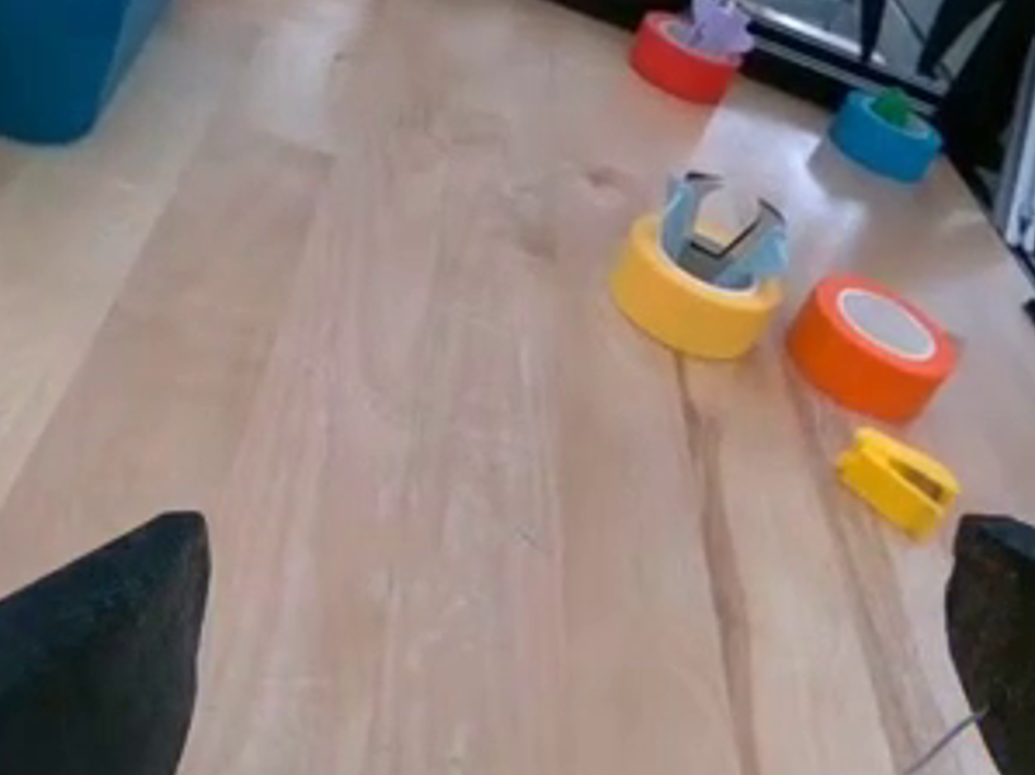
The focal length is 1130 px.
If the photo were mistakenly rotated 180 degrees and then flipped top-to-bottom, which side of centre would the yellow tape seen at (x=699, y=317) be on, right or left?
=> left
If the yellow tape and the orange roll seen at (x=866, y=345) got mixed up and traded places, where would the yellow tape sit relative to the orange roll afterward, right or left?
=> right
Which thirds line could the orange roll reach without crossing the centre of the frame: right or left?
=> right
